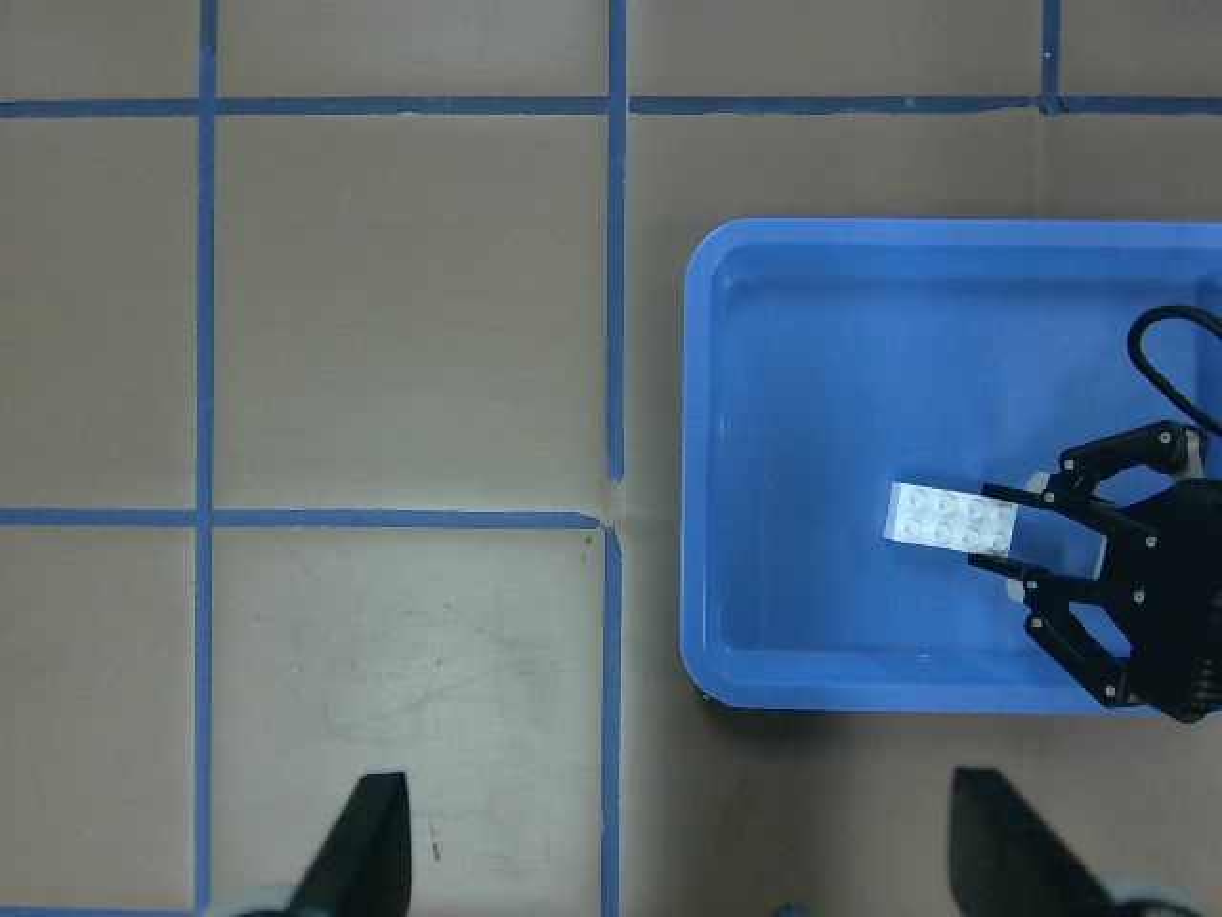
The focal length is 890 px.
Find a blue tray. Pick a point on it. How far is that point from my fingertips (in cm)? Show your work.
Where the fingertips would meet: at (684, 780), depth ≈ 16.0 cm
Blue tray: at (863, 354), depth ≈ 50.6 cm
Ahead = object depth - fingertip depth = 50.6 - 16.0 = 34.6 cm
Right of the fingertips ≈ 12.9 cm
Down from the fingertips ≈ -11.9 cm
Total distance = √(ahead² + right² + down²) = √(34.6² + 12.9² + (-11.9)²) = 38.8 cm
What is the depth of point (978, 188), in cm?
50.5
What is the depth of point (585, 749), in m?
0.513
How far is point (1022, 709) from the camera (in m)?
0.475
